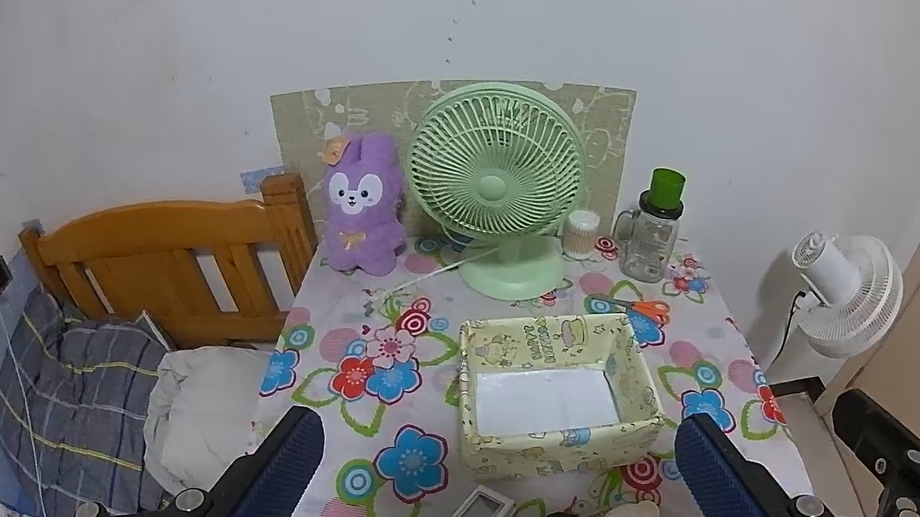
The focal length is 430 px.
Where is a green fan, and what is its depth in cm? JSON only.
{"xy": [493, 155], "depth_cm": 45.2}
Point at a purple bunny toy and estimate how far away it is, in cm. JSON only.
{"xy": [363, 186], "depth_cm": 62.0}
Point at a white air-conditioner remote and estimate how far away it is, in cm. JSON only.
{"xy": [482, 514], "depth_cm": 38.0}
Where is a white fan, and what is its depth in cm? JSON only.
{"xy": [855, 277], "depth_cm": 66.0}
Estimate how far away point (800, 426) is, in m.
1.231
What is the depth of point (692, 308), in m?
0.642
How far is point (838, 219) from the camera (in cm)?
79.8
